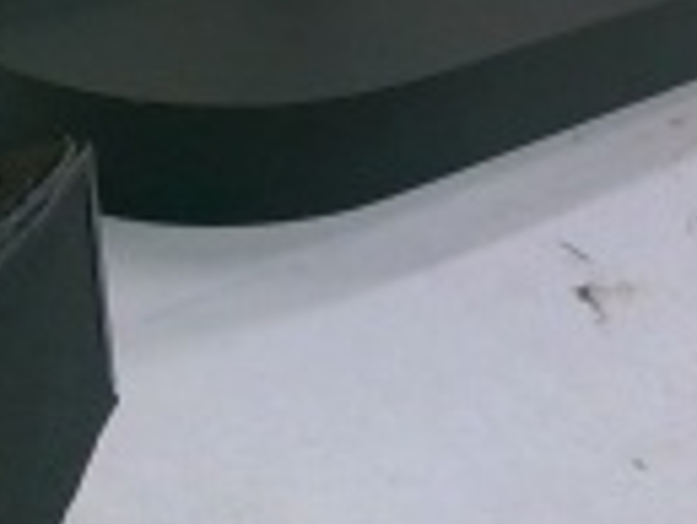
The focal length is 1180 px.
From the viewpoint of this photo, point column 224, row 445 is twenty-one centimetres away.
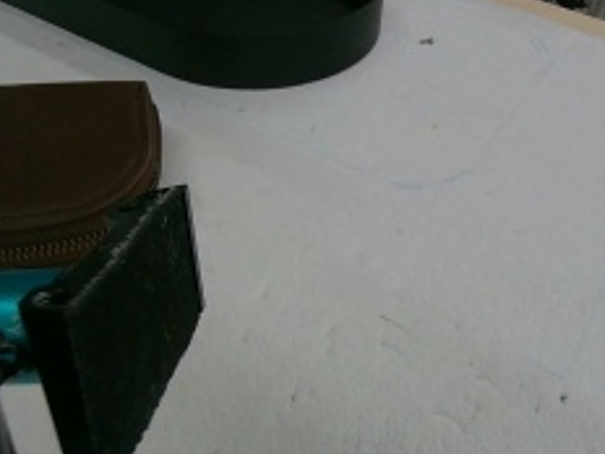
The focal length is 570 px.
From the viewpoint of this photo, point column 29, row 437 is seventeen centimetres away.
